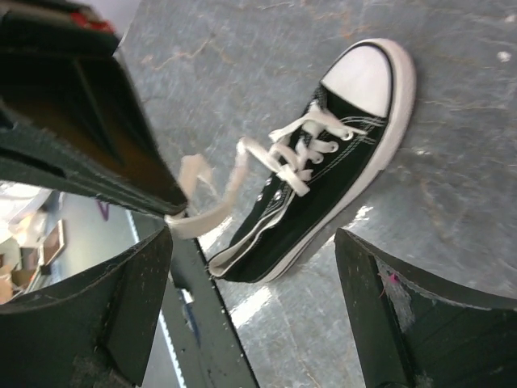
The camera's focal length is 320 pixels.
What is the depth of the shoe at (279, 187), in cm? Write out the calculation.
Real span: about 24.2 cm
Opposite edges: (208, 262), (408, 54)
Span in the image = sqrt((408 - 208)^2 + (262 - 54)^2) = 289 px
Depth = focal length * real span / span in the image = 320 * 24.2 / 289 = 26.8 cm
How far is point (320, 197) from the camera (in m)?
0.275
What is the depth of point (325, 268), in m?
0.296
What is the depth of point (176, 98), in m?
0.501
